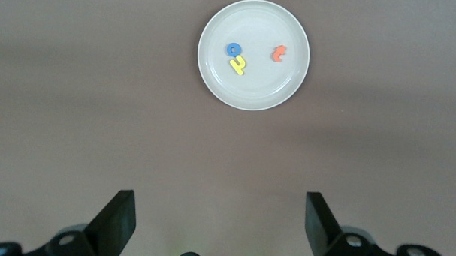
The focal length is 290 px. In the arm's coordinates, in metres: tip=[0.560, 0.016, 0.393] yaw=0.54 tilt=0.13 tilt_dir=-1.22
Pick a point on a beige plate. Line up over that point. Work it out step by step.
Beige plate: pixel (255, 91)
Where the gripper would land: (239, 73)
Offset right in the image ~ 0.030 m
Offset up in the image ~ -0.037 m
Image right, in the arm's axes = (cos(yaw), sin(yaw)) = (cos(0.54), sin(0.54)) = (0.858, 0.514)
Image up, in the arm's axes = (-sin(yaw), cos(yaw)) = (-0.514, 0.858)
Move = offset right * image right + offset up * image up = 0.030 * (0.858, 0.514) + (-0.037) * (-0.514, 0.858) = (0.045, -0.016) m
Goal = tip + move = (0.560, 0.016) + (0.045, -0.016) = (0.605, 0.000) m
Distance to move = sqrt(0.045**2 + (-0.016)**2) = 0.048 m
Lined up to begin with (within 0.02 m)? 0.048 >= 0.02, so no
